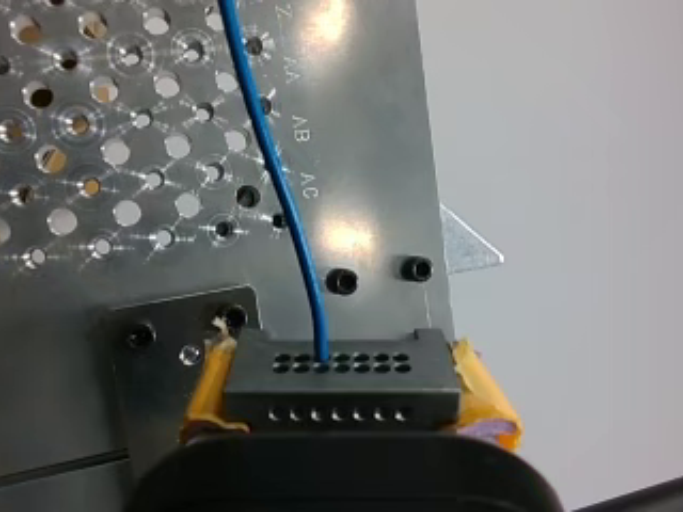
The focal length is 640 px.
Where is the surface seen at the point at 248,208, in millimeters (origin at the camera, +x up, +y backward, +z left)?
(17, -224, 32)

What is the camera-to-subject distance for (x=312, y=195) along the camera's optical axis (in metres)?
0.231

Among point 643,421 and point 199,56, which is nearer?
point 199,56

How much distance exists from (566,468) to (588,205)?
0.129 metres

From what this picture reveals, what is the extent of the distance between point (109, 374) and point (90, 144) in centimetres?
7.6

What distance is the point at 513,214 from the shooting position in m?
0.298

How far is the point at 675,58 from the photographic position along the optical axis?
315 millimetres

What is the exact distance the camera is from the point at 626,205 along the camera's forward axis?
0.315m

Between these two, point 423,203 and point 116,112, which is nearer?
point 116,112

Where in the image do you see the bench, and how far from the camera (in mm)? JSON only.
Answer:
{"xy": [13, 129], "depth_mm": 202}

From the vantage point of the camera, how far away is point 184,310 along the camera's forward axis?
0.215 m

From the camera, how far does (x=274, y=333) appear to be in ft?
0.751

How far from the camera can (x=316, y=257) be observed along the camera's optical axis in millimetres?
232

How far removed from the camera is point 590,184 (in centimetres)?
30.8

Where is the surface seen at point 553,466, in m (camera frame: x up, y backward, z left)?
(-0.103, -0.316, -0.104)

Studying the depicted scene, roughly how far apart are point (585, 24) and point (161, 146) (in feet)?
0.668

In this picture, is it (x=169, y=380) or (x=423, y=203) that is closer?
(x=169, y=380)

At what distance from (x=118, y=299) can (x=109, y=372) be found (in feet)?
0.080

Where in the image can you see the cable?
[282,182]
